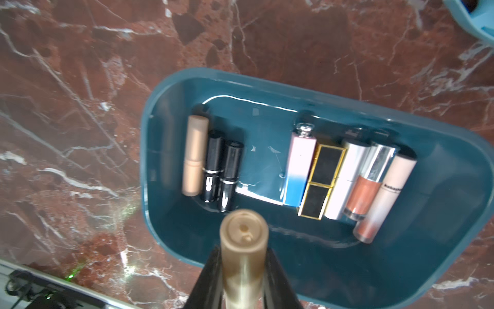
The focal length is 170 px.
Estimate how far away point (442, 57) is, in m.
0.141
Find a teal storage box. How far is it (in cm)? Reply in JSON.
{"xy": [342, 273], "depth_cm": 18.1}
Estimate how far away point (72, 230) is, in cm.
28.4
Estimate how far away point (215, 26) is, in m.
0.159
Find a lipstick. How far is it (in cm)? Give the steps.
Position in the image: (229, 179)
Edge pixels: (223, 211), (235, 141)
Size in the image = √((235 - 223)² + (211 - 141)²) = 71 px
Physical size ≈ 7.9 cm
Depth = focal length · physical size / size in the image = 170 · 7.9 / 71 = 18.9 cm
